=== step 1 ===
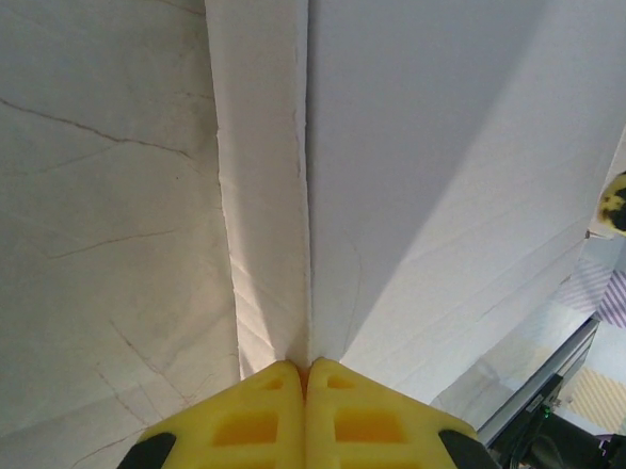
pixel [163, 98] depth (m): 0.078
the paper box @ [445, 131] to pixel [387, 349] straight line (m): 0.063
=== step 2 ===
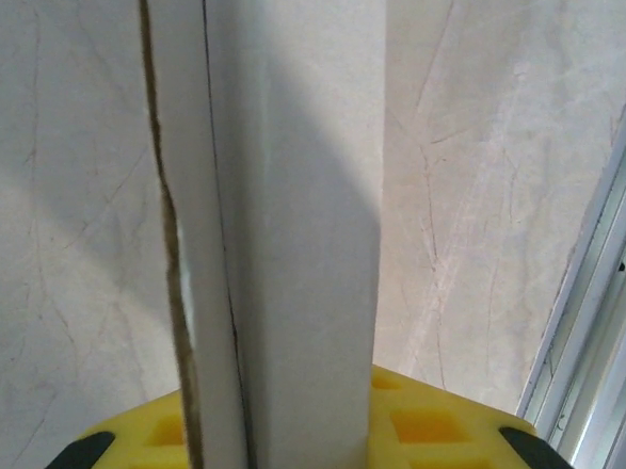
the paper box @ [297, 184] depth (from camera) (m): 0.053
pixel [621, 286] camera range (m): 0.213
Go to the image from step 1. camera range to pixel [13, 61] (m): 0.060
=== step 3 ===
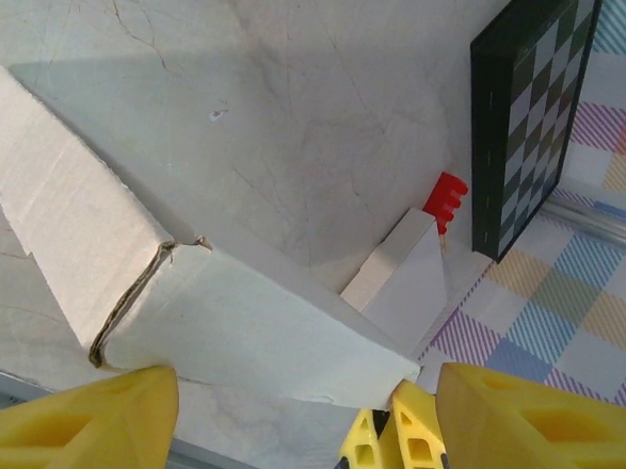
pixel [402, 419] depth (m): 0.212
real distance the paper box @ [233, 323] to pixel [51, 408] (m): 0.041
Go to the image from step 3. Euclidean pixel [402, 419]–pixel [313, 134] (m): 0.179
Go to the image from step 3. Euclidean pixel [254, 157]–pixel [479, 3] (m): 0.253
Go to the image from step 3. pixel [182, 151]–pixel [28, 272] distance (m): 0.091
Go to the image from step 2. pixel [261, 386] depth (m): 0.057
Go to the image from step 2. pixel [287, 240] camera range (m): 0.053
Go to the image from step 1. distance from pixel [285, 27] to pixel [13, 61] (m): 0.041
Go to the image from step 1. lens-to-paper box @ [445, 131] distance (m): 0.101
